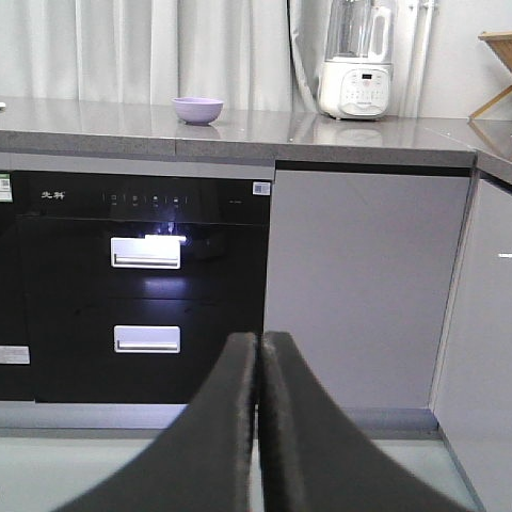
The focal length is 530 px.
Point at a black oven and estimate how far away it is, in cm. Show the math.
Pixel: (144, 267)
Edge pixels: (24, 286), (263, 292)
Size in pixels = √((263 - 24)² + (292 - 286)²) = 239 px
Physical size ≈ 58.0 cm
Distance = focal length · physical size / size in pixels = 530 · 58.0 / 239 = 128.6 cm
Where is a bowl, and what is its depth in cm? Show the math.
Pixel: (195, 111)
Edge pixels: (176, 110), (220, 110)
Size in pixels = 220 - 176 = 44 px
Physical size ≈ 11.1 cm
Distance = focal length · physical size / size in pixels = 530 · 11.1 / 44 = 133.7 cm
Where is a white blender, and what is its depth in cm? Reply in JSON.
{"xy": [354, 90], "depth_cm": 156.1}
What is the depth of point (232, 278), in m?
1.309
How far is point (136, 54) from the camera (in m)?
1.709
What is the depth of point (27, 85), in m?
1.746
